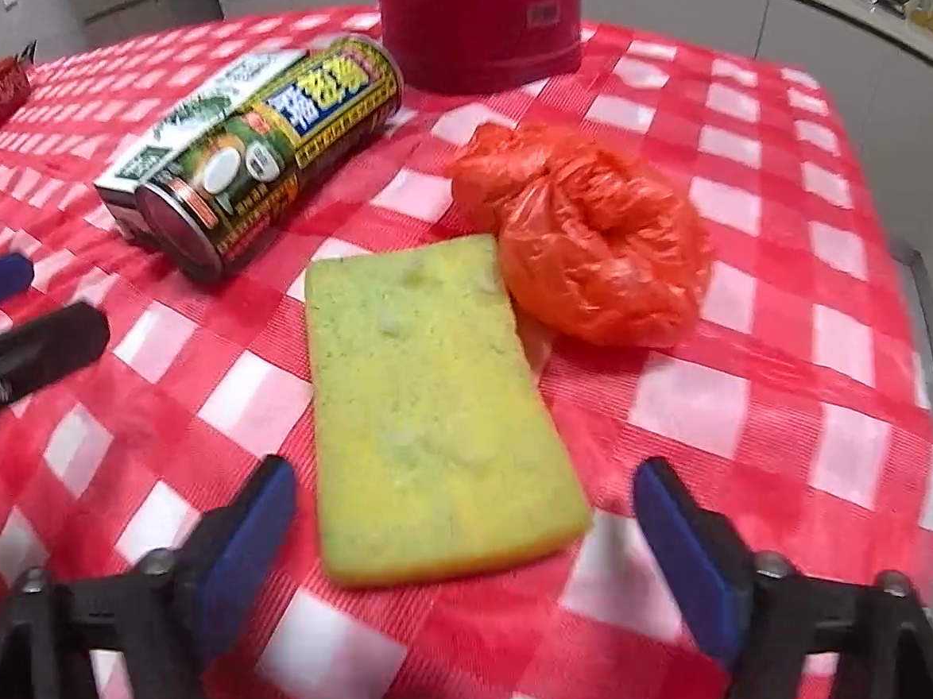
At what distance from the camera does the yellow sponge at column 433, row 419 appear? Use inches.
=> Approx. 4.8 inches.
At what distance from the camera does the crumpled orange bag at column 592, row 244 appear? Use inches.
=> Approx. 5.0 inches.
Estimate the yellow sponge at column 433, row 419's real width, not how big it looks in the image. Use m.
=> Approx. 0.059 meters.
